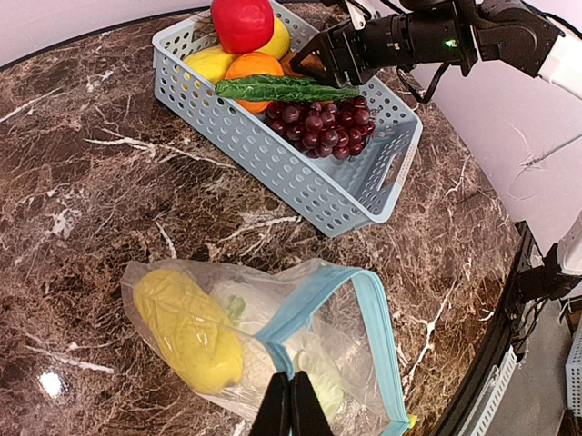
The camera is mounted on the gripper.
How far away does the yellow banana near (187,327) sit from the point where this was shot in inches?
7.2
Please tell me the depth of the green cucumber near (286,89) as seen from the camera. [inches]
11.6
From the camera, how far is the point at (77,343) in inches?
8.4
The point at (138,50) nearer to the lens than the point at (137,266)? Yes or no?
No.
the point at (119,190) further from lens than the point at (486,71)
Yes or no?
No.
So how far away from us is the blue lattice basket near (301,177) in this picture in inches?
11.3
